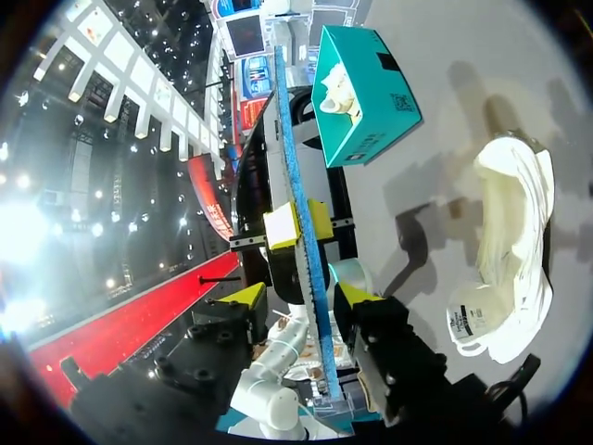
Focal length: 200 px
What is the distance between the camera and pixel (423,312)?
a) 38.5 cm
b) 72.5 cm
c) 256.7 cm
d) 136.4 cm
a
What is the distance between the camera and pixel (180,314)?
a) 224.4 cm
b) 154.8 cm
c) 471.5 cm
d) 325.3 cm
c
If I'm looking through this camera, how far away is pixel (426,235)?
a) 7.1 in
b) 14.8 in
b
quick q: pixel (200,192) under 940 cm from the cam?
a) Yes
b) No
a
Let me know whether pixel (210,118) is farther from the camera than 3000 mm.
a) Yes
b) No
a
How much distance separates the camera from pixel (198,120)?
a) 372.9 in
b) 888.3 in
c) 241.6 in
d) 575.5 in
c
